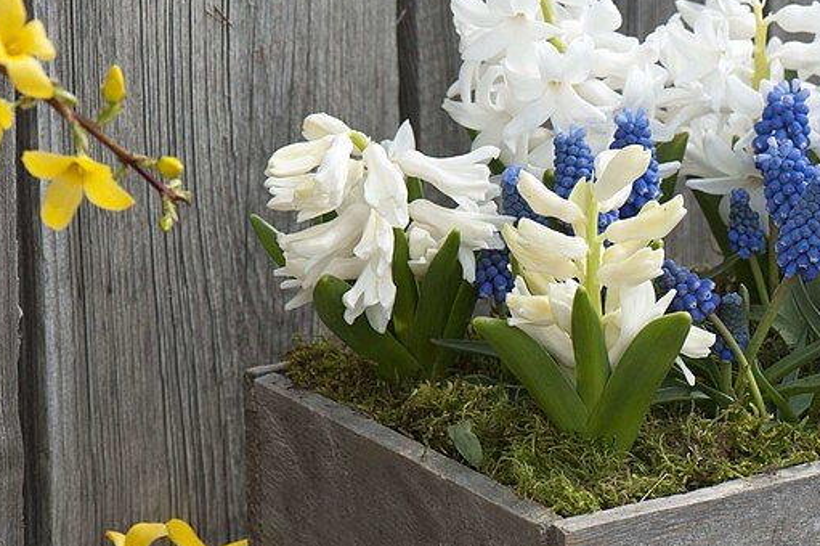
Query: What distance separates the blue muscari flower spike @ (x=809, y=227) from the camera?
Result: about 1.21 m
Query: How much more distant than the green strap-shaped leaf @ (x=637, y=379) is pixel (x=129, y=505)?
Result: about 0.20 m
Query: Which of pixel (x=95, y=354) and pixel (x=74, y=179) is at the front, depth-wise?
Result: pixel (x=74, y=179)
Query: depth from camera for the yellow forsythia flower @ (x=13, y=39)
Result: about 1.05 m
